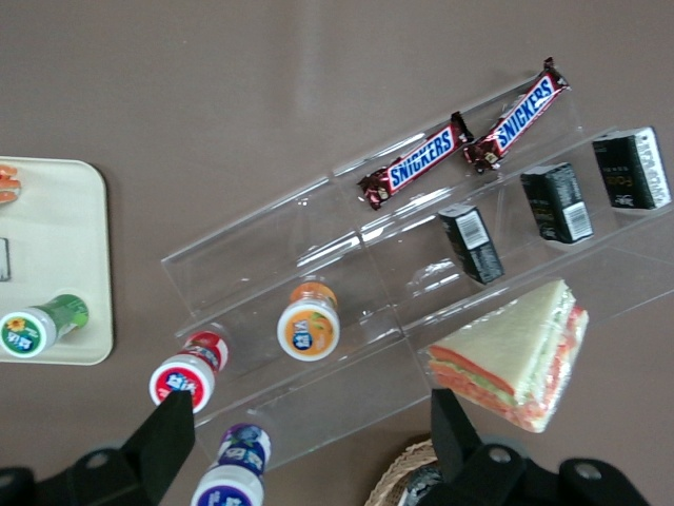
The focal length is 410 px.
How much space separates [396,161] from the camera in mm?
457

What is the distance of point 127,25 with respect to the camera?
0.473 m

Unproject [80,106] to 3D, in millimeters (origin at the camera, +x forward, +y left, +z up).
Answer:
(488, 317, 178)

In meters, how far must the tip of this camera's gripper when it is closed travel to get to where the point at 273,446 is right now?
0.296

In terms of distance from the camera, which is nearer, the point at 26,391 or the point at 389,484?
the point at 389,484

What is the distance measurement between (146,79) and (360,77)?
25.7 cm

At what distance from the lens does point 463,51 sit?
0.479 m

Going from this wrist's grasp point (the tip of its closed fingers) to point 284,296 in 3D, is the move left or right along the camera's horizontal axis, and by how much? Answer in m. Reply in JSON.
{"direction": "left", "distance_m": 0.064}

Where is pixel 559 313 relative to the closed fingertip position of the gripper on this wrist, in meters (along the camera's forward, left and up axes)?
(0.189, -0.196, 0.002)

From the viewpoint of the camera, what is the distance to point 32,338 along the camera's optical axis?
1.471 feet

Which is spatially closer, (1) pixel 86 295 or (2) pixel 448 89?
(2) pixel 448 89

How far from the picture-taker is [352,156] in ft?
1.638

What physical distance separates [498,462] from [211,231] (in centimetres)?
47.4

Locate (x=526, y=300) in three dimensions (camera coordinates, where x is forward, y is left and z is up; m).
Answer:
(0.361, -0.165, -0.042)

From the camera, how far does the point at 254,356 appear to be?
0.541 m

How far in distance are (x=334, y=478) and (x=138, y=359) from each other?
318 millimetres

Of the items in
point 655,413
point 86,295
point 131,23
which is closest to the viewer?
point 131,23

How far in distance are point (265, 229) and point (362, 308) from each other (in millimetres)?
161

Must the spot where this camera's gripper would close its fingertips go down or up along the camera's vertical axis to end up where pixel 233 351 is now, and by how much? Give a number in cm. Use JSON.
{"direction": "down", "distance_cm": 7.7}

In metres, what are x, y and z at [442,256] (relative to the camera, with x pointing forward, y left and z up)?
(0.520, -0.130, -0.004)

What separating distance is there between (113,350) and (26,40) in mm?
392

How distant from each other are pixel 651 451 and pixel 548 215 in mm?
437

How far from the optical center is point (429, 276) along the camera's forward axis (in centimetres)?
52.4

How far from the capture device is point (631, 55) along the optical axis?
48.0 cm

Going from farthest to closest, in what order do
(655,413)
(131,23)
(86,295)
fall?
(655,413)
(86,295)
(131,23)

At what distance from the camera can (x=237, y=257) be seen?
520 millimetres

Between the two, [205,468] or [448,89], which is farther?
[205,468]
